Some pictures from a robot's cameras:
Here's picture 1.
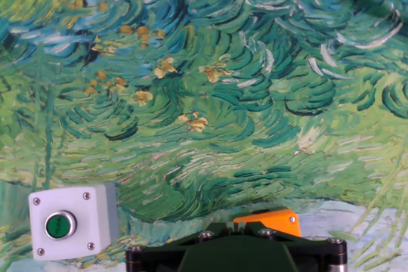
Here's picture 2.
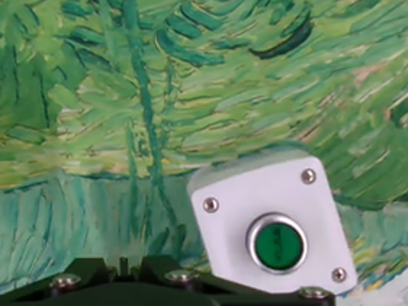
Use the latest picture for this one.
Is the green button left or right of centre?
right

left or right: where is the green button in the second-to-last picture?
left

